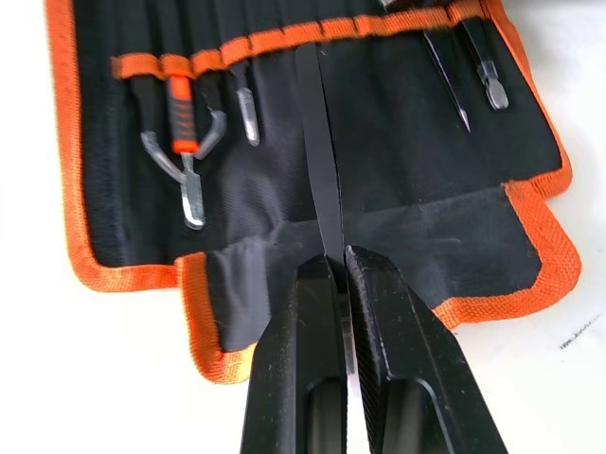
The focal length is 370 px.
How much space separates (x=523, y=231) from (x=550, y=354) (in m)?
0.05

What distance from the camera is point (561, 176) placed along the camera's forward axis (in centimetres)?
14.6

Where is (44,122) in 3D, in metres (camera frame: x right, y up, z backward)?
(-0.109, 0.044, -0.157)

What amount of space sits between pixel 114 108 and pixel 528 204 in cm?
17.3

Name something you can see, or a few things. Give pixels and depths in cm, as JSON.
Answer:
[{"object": "tweezers", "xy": [317, 151], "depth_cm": 12.0}]

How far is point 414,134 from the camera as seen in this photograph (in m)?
0.16

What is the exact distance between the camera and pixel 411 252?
0.469 feet

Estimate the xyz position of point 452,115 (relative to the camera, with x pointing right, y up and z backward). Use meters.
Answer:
(0.066, 0.048, -0.162)

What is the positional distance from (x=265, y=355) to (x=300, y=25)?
16.0cm

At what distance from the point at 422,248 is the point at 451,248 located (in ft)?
0.03

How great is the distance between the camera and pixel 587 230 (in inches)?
6.05

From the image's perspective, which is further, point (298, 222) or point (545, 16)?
point (545, 16)

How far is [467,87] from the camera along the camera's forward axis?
0.553 feet

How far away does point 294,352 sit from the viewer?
0.06m

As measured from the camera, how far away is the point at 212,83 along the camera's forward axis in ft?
0.56

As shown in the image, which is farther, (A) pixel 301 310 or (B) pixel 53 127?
(B) pixel 53 127

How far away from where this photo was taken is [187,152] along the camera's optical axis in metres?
0.16

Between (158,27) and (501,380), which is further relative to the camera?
(158,27)
